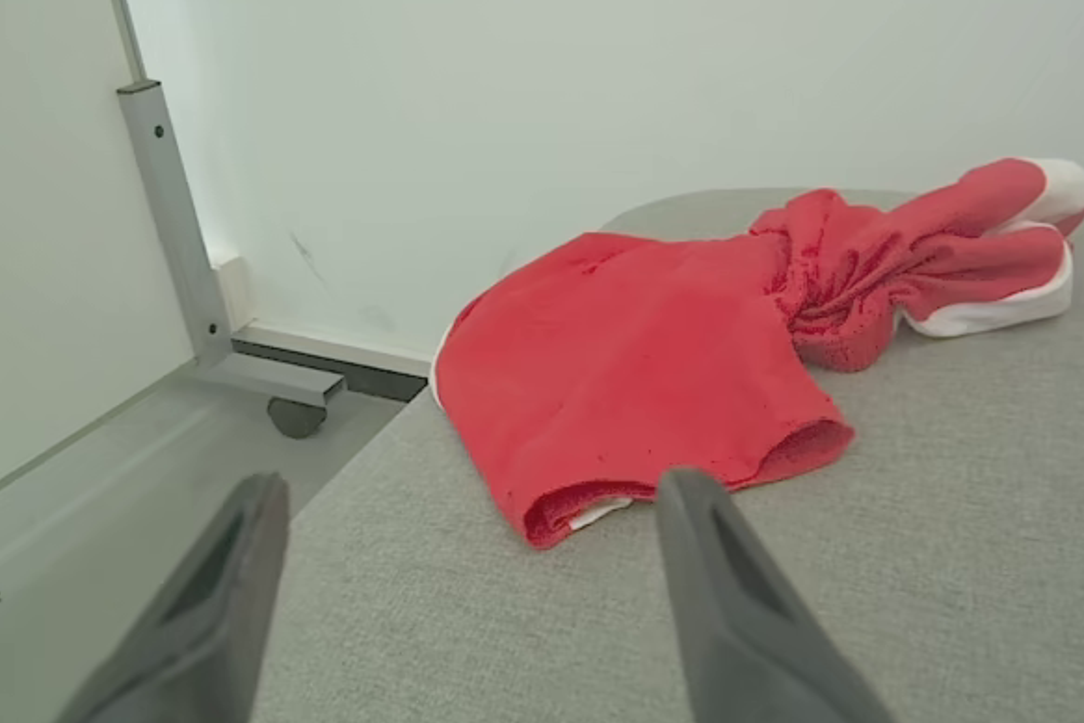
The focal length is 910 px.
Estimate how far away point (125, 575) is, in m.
0.903
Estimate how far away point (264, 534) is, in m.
0.103
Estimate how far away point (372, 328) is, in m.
1.040
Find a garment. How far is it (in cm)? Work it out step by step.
Location: (621, 376)
Endpoints: (454, 424), (1067, 243)
Size in pixels = √((1067 - 454)² + (424 - 243)²) = 639 px
Real size ≈ 25.0 cm
Depth = focal length × real size / size in pixels = 910 × 25.0 / 639 = 35.6 cm
